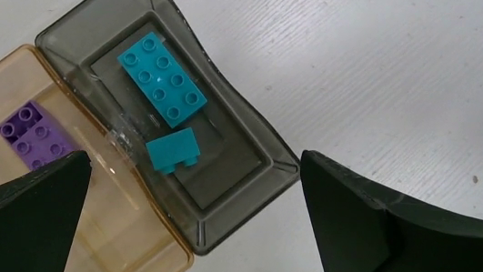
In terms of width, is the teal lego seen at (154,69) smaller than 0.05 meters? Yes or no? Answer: Yes.
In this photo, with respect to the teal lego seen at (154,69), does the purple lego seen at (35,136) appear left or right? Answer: Left.
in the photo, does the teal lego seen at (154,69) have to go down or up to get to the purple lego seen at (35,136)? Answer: Down.
